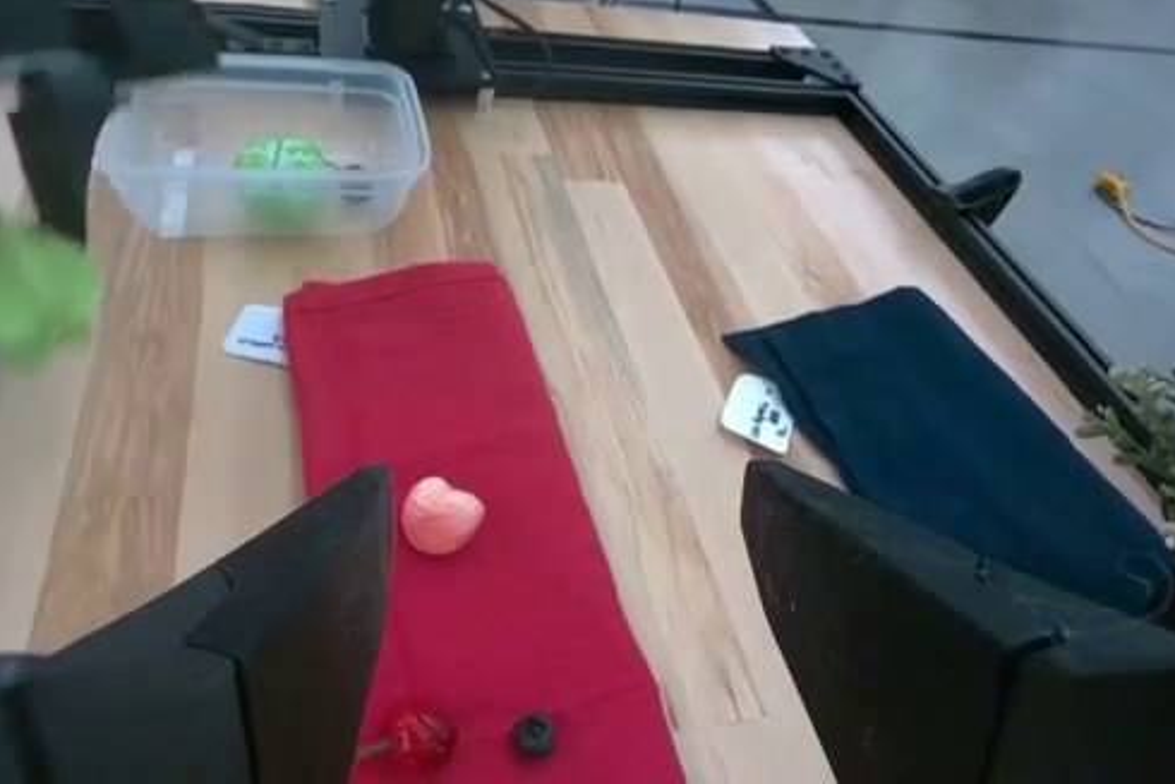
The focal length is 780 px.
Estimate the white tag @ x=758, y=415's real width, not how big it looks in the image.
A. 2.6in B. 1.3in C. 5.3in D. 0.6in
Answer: B. 1.3in
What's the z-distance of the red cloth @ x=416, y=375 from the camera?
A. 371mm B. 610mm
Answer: A. 371mm
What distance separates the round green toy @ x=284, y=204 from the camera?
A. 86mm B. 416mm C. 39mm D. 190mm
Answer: B. 416mm
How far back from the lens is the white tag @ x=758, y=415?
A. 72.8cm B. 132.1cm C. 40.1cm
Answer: C. 40.1cm
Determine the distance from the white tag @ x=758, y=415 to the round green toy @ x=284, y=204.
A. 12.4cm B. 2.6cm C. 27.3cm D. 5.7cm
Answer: C. 27.3cm
